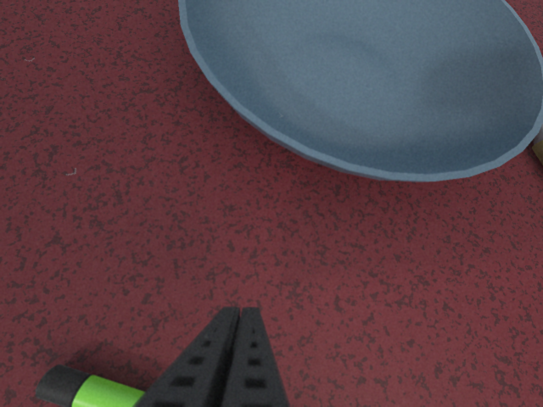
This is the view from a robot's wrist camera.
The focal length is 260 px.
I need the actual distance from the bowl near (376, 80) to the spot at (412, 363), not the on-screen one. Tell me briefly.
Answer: 15.7 centimetres or so.
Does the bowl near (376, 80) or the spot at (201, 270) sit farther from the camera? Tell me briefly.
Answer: Probably the bowl near (376, 80).
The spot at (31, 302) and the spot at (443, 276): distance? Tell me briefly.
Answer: Straight line: 17.8 centimetres.
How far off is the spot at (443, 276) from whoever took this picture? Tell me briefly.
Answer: The spot at (443, 276) sits about 12.7 centimetres away.
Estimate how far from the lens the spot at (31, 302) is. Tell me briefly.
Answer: The depth is 10.1 centimetres.
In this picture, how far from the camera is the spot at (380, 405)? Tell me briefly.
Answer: I'd estimate 10.3 centimetres.
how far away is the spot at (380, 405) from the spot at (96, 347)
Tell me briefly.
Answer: They're about 11.2 centimetres apart.
